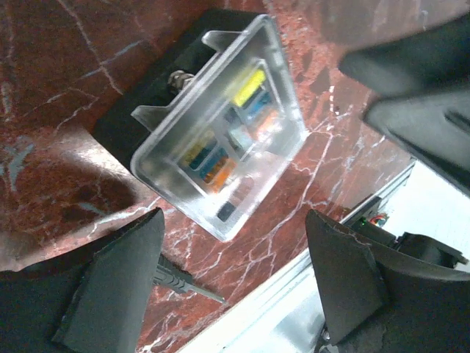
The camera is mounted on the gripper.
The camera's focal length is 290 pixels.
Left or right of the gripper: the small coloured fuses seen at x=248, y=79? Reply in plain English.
Relative to the end effector, the small coloured fuses seen at x=248, y=79 falls on the right.

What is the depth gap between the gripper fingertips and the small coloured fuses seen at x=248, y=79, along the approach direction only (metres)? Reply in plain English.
The axial distance from the jaws to the small coloured fuses seen at x=248, y=79 is 0.029 m.

